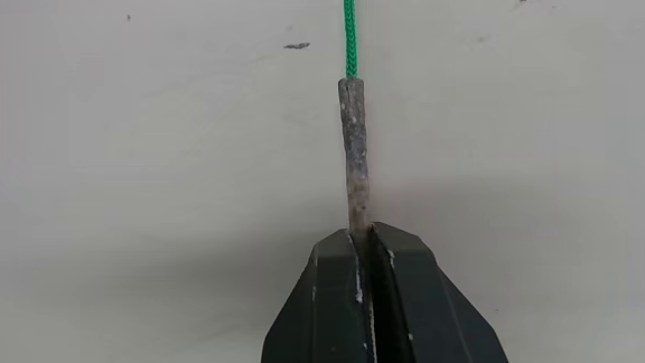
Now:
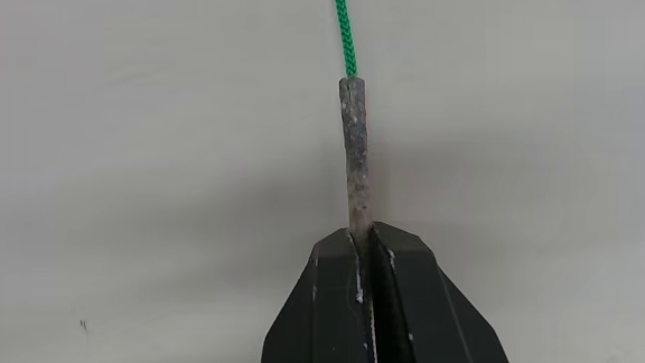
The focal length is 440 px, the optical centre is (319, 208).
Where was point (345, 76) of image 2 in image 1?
moved
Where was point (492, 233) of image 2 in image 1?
out of view
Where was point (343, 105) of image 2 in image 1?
moved
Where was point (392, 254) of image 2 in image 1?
on the gripper
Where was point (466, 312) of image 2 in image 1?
on the gripper
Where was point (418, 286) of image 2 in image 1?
on the gripper
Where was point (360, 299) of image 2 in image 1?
on the gripper
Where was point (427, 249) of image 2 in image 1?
on the gripper
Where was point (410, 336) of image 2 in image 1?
on the gripper
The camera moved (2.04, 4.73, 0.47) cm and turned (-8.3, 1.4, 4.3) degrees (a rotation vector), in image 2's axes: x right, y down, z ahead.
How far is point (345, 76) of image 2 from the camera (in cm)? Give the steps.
Match in image 1: it moved, so can't triangulate
Estimated depth ≈ 9.9 cm
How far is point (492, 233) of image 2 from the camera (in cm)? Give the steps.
Match in image 1: out of view, so can't triangulate
Estimated depth ≈ 10.1 cm
